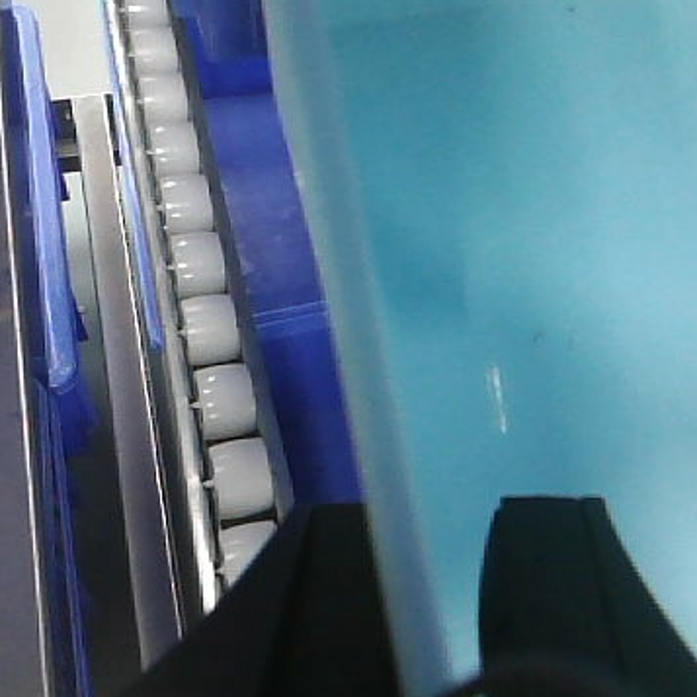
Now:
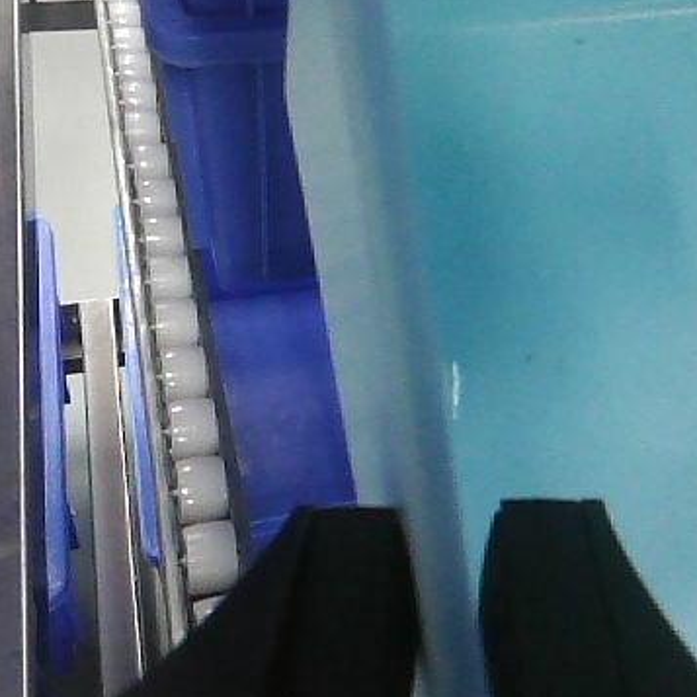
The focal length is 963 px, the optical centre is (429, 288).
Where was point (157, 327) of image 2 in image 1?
[145, 104]
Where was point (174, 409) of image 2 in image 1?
[167, 188]
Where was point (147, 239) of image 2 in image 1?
[130, 11]
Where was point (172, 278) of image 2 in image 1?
[159, 52]
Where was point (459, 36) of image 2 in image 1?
out of view
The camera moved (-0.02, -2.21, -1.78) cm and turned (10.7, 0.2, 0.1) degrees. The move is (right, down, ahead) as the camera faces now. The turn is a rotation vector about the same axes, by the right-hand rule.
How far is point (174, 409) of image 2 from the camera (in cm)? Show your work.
Match in image 1: (167, 188)
Lens distortion: small
With the camera's turn undone = (167, 188) rotated by (-10.7, -0.2, -0.1) degrees = (164, 369)
Disparity in y = 369 − 409 = -40 px
Pixels from centre = 369 − 288 = 81 px
Depth = (focal length × move down − pixels from centre × move ahead) ÷ disparity = (963 × (-2.21) − 81 × (-1.78)) ÷ (-40) = (-2128.23 − (-144.18)) ÷ (-40) = -1984.05 ÷ (-40) = 49.6 cm
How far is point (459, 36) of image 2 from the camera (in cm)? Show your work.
Match in image 1: out of view, so can't triangulate
Depth ≈ 22.0 cm
